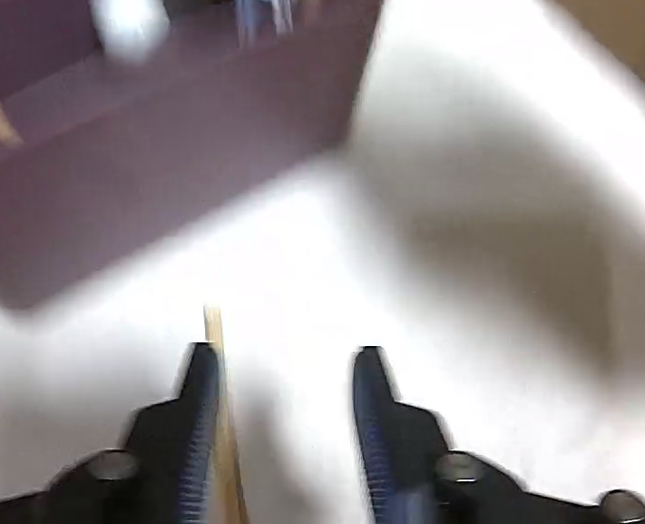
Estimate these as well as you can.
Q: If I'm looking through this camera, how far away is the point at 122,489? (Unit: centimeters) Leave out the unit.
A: 7.5
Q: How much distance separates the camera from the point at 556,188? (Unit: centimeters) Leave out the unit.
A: 27.5
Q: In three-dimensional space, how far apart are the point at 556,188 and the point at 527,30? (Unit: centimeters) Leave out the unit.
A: 12.8
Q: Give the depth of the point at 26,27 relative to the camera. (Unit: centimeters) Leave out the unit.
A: 16.7
